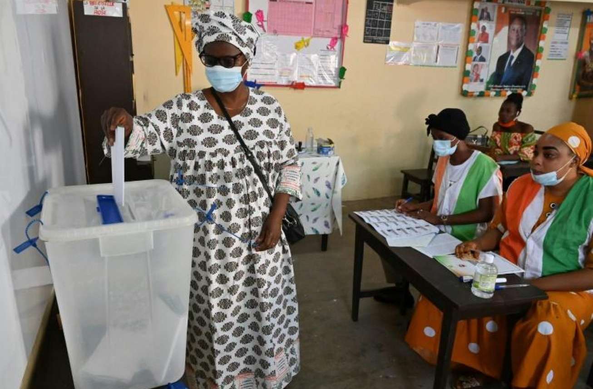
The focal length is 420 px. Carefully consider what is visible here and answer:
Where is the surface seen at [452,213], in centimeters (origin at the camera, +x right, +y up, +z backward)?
(84, -10, -225)

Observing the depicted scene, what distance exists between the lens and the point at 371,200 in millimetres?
4910

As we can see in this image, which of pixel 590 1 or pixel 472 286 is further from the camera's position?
pixel 590 1

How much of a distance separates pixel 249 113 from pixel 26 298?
86 centimetres

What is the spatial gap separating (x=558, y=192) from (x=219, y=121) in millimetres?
1444

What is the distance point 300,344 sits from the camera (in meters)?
2.29

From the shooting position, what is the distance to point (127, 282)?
0.91 metres

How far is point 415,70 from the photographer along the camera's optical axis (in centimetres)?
466

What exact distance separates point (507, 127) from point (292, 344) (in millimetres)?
3491

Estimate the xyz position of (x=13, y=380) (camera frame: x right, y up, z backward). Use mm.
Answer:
(-652, -427, -965)

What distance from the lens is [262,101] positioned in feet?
4.93

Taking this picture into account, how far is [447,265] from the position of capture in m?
1.73

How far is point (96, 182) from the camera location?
2.65m

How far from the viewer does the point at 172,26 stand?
146 inches

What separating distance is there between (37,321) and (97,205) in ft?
1.46

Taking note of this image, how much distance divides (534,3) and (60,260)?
18.5 feet

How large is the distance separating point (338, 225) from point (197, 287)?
2101 mm

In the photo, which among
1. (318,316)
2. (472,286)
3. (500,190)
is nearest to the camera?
(472,286)

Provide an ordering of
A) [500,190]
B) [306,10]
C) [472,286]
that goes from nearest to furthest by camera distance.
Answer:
[472,286] < [500,190] < [306,10]

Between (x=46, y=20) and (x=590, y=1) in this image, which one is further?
(x=590, y=1)

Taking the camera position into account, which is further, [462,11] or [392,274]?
[462,11]

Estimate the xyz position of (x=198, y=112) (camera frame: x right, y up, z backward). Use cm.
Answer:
(-33, 27, -140)

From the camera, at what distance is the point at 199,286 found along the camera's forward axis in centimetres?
154
